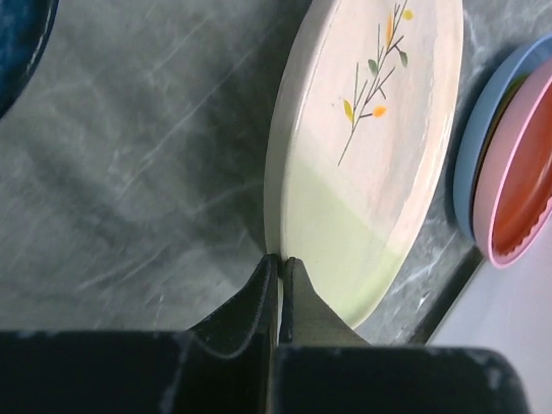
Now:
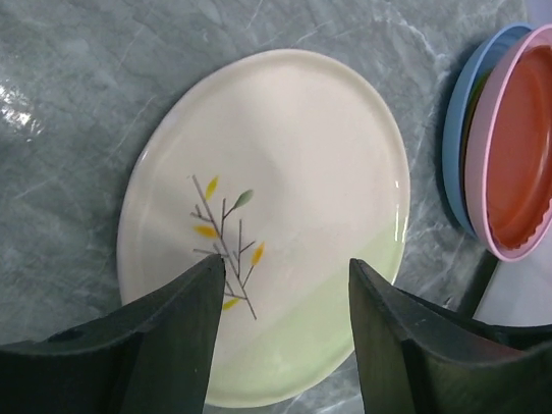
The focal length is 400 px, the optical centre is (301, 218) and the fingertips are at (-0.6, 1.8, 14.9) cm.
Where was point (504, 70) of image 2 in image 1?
[547, 75]
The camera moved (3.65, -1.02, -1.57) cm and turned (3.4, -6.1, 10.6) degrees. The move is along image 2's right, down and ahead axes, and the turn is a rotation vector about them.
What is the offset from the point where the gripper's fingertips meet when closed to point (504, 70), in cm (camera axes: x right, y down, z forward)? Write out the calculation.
In image 1: (547, 75)
Lens distortion: small
With the camera's turn undone = (547, 75) rotated by (-3.4, 6.1, -10.6) degrees = (572, 44)
Parallax in x = 572 − 504 = 68 px
Pixels from centre = 572 − 301 = 271 px
Depth = (focal length × move right − pixels from centre × move ahead) ÷ parallax = (400 × 3.65 − 271 × (-1.57)) ÷ 68 = (1460 − (-425.47)) ÷ 68 = 1885.47 ÷ 68 = 27.7 cm
Right of the camera ≈ 14.3 cm
Down from the camera ≈ -10.3 cm
From the fingertips = (right, down, depth) − fingertips = (14.3, -10.3, 27.7) − (-0.6, 1.8, 14.9) = (14.9, -12.1, 12.8) cm
If I closed now, would that point be between the fingertips? no
